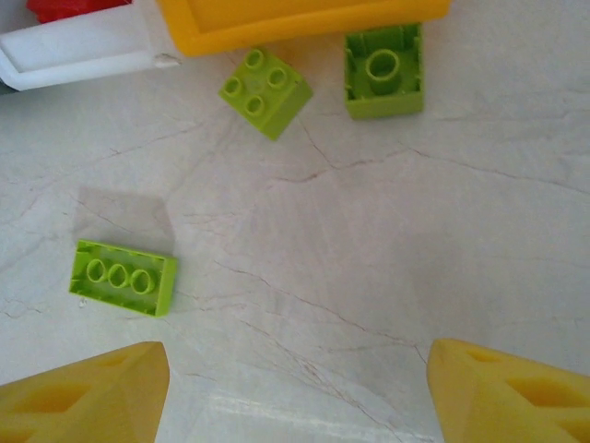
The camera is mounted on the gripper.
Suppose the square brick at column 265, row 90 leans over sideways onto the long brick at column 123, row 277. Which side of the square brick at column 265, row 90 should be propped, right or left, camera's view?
left
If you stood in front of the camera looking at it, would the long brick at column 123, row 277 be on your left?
no
